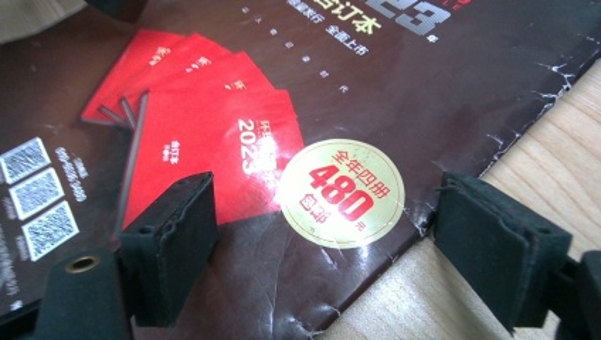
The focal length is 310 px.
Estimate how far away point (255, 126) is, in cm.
11.9
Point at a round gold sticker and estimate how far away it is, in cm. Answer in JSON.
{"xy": [340, 193], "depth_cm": 10.7}
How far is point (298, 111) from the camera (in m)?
0.123
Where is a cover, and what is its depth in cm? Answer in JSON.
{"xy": [420, 81], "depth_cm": 12.9}
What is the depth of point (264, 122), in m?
0.120
